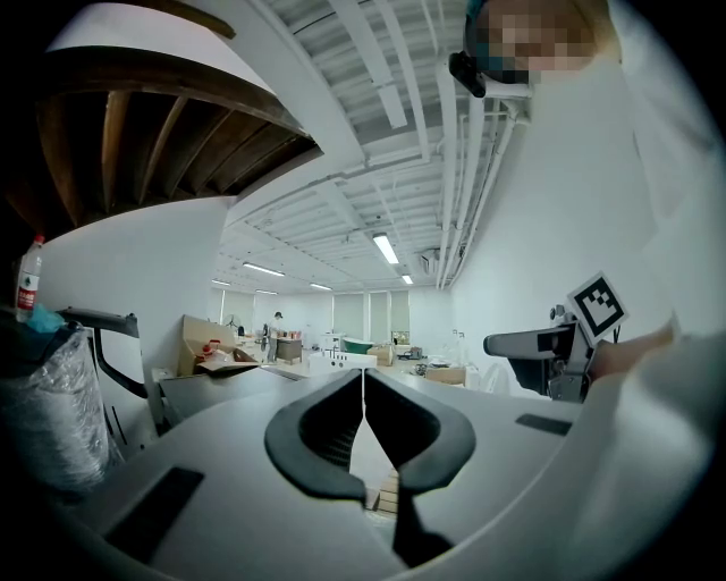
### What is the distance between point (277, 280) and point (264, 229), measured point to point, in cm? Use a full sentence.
Measured point to point, point (277, 280) and point (264, 229) are 258 cm apart.

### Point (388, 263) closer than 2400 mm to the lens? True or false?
false

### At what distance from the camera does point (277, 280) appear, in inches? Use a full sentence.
Point (277, 280) appears at a camera distance of 194 in.

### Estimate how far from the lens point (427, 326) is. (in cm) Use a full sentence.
Looking through the camera, point (427, 326) is about 520 cm away.

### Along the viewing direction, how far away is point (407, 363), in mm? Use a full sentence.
From the lens, point (407, 363) is about 5083 mm away.

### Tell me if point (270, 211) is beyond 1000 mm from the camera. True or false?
true

